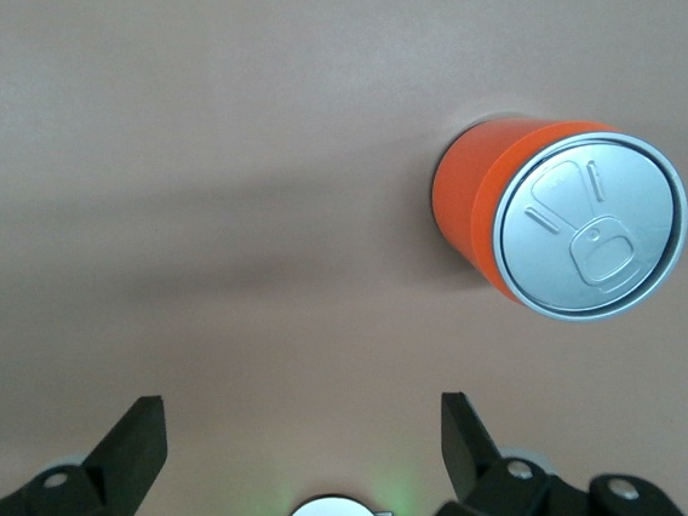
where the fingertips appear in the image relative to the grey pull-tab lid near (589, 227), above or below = below
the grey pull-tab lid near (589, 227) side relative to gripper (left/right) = right
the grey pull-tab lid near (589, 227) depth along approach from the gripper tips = 22.9 cm
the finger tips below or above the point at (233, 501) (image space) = above
